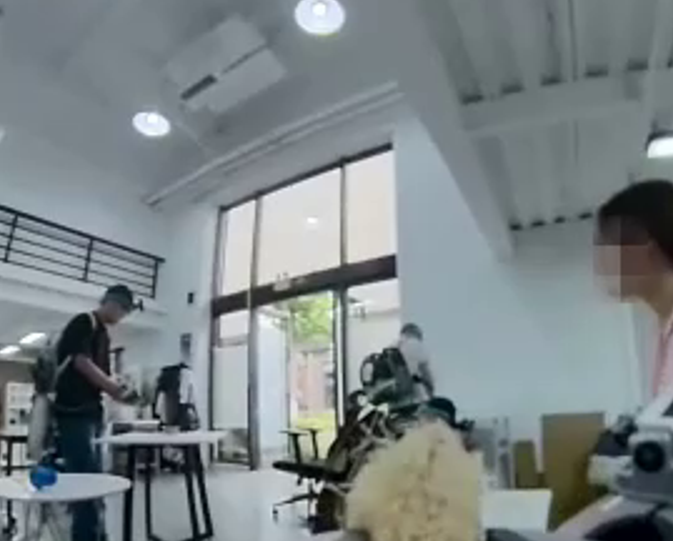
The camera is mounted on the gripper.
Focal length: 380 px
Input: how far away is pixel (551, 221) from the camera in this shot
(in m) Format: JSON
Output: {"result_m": 3.44}
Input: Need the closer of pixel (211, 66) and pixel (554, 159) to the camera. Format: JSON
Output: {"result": "pixel (554, 159)"}
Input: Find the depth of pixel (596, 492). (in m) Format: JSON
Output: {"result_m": 2.40}
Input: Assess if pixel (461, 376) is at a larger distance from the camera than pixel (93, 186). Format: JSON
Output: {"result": false}
